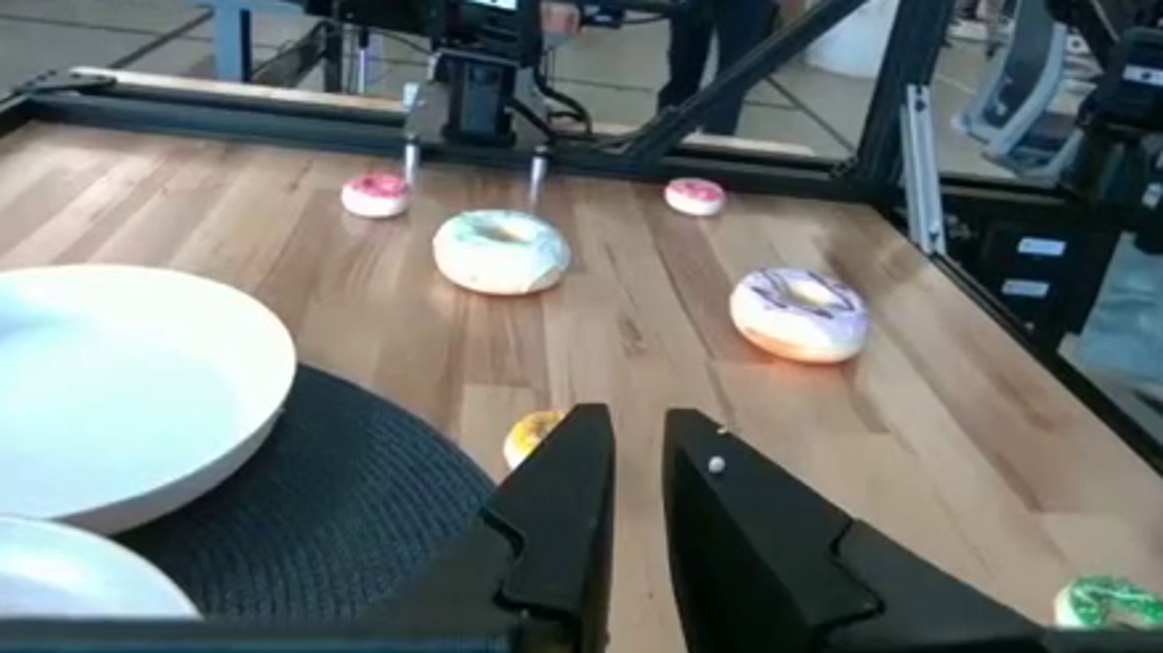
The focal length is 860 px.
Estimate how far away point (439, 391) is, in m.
0.425
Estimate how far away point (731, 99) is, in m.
0.752
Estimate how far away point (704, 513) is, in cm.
8.5
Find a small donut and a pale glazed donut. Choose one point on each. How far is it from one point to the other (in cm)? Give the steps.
Small donut: pixel (375, 192), depth ~ 61.6 cm
Pale glazed donut: pixel (800, 317), depth ~ 49.3 cm
Offset in the image plane ~ 28.5 cm
Depth offset = 61.6 - 49.3 = 12.3 cm
Total distance = sqrt(offset in the image plane**2 + depth offset**2) = sqrt(28.5**2 + 12.3**2) = 31.0 cm
